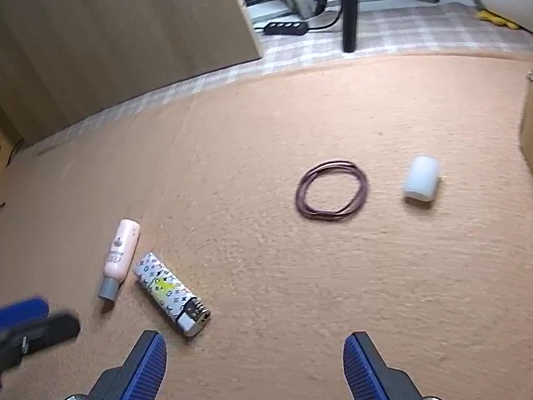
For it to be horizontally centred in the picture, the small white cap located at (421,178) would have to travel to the left.
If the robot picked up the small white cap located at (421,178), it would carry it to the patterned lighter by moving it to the left in the frame.
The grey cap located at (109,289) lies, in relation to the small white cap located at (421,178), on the left side of it in the image.
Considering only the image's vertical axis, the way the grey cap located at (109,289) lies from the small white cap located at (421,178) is down.
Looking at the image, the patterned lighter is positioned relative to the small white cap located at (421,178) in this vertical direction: down.
